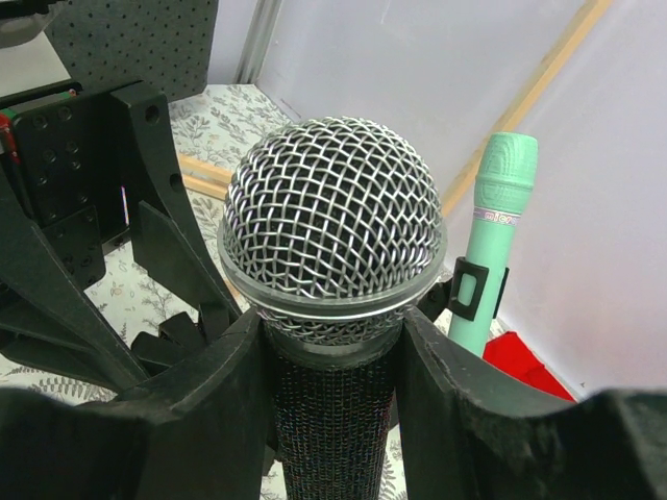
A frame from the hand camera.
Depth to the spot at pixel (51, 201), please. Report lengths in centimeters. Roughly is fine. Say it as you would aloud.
eighteen centimetres

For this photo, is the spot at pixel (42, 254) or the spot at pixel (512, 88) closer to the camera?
the spot at pixel (42, 254)

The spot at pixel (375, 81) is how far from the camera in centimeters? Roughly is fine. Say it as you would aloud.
seventy-five centimetres

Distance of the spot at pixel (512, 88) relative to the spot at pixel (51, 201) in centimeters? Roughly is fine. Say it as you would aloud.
sixty centimetres

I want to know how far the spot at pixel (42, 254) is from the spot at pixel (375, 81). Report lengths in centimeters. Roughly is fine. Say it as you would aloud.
sixty-eight centimetres

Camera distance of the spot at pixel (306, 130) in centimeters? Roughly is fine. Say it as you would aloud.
ten centimetres

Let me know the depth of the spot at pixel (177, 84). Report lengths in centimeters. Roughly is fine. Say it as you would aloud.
sixty-five centimetres

